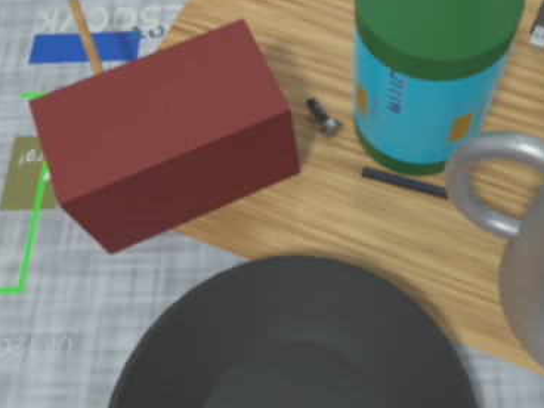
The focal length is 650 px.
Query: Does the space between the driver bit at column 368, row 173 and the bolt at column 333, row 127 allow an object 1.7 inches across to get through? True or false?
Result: False.
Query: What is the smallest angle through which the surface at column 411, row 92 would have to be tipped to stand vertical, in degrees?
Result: Roughly 0°.
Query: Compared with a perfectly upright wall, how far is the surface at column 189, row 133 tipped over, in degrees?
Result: Roughly 90°.
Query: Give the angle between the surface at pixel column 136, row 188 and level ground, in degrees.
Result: Roughly 90°.
